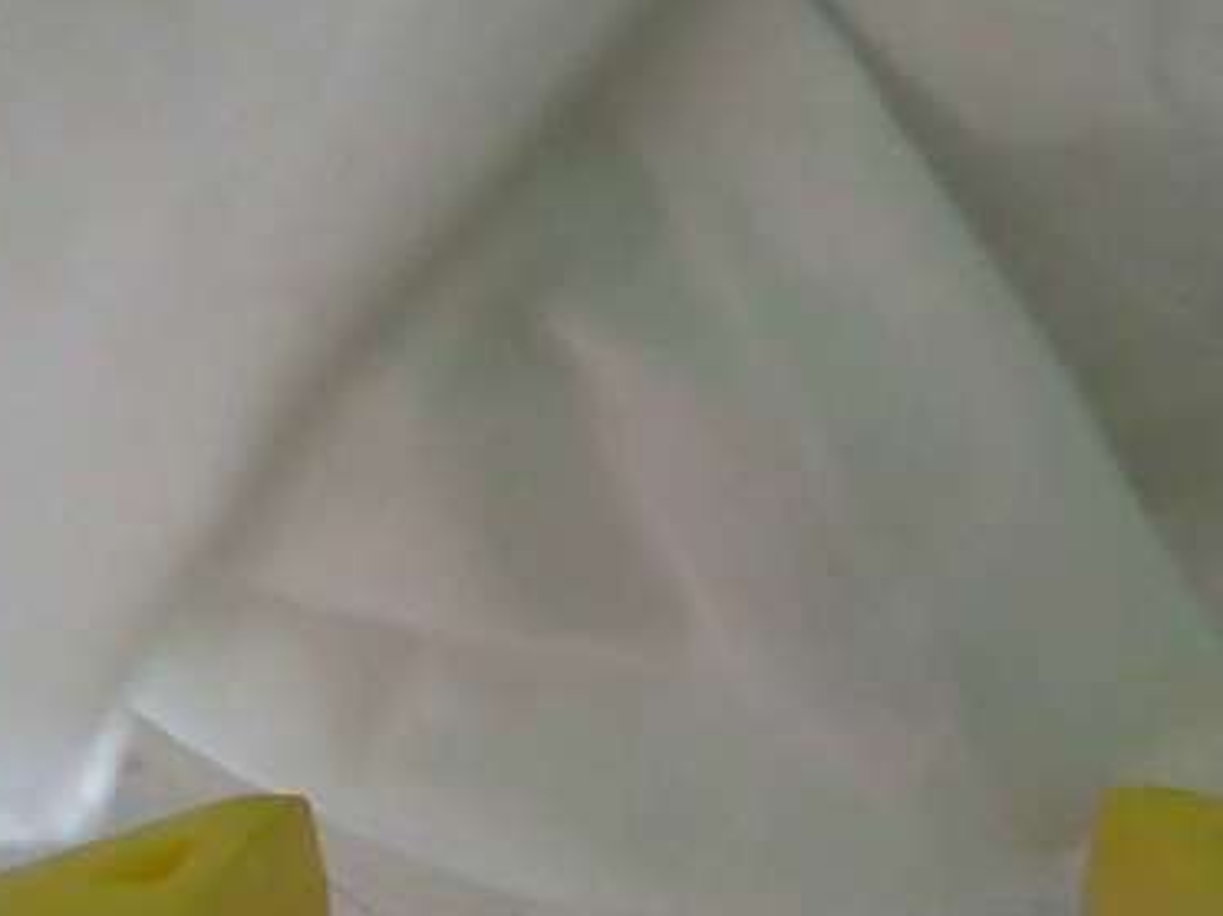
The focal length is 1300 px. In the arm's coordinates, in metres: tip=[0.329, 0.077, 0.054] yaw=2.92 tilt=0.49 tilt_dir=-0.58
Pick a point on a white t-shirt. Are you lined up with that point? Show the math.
White t-shirt: pixel (730, 532)
Going straight down, the gripper lands at: (874, 630)
Error right in the picture: about -0.014 m
Error up in the picture: about 0.008 m
Picture right, in the arm's axes = (cos(yaw), sin(yaw)) = (cos(2.92), sin(2.92)) = (-0.976, 0.220)
Picture up, in the arm's axes = (-sin(yaw), cos(yaw)) = (-0.220, -0.976)
Move = error right * picture right + error up * picture up = -0.014 * (-0.976, 0.220) + 0.008 * (-0.220, -0.976) = (0.012, -0.011) m
New position = tip + move = (0.329, 0.077) + (0.012, -0.011) = (0.341, 0.066) m
Length of the move = sqrt(0.012^2 + (-0.011)^2) = 0.016 m
Lined up (within 0.02 m)? 0.016 < 0.02, so yes
